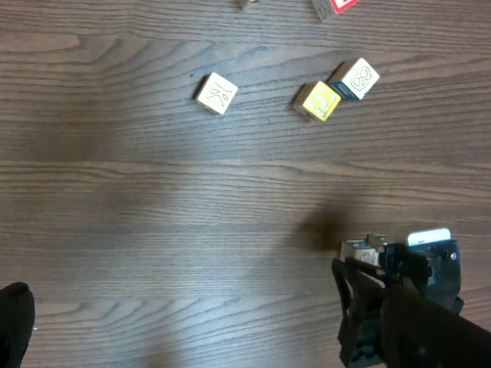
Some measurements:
Suppose the robot is aiming for the pale cream wooden cube at pixel (216, 95) but is positioned above the yellow wooden cube at pixel (316, 101) by mistake. To fix this, should it move right or left? Left.
Put a dot at the midpoint of the pale cream wooden cube at pixel (216, 95) and the yellow wooden cube at pixel (316, 101): is the yellow wooden cube at pixel (316, 101) to the dot's left or right? Right.
